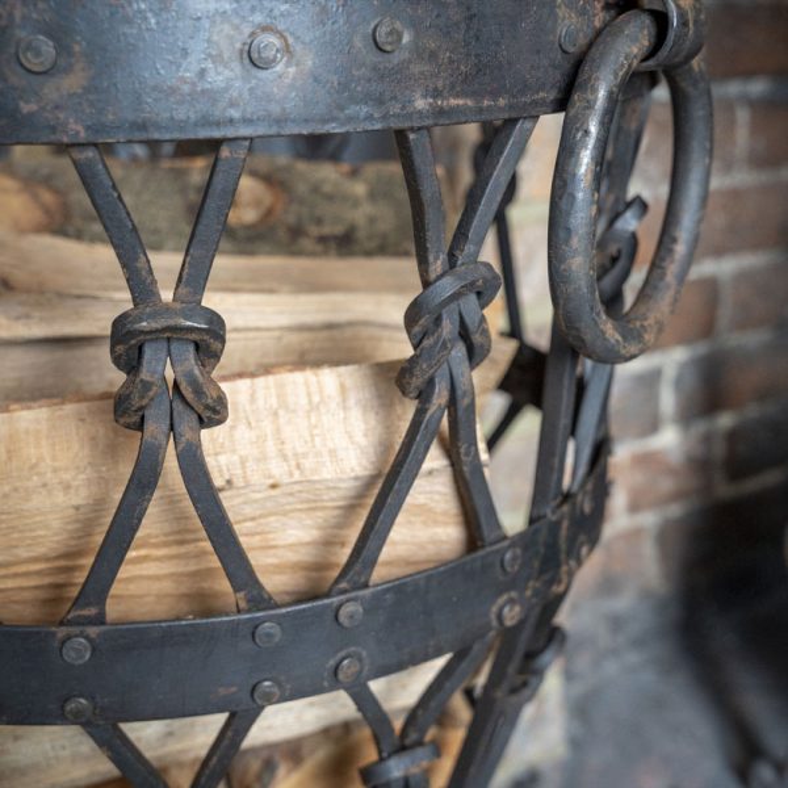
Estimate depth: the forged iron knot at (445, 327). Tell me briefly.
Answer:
0.589 meters or so.
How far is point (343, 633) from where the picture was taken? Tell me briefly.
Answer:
Roughly 0.610 meters.
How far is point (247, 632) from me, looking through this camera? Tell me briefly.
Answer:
Roughly 0.598 meters.
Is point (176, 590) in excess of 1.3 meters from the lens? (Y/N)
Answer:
N
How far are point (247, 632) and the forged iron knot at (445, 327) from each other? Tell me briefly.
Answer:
It's about 0.124 meters.
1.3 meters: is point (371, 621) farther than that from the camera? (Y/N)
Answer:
N
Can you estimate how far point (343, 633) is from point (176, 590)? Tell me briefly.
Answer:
Around 0.073 meters, point to point.
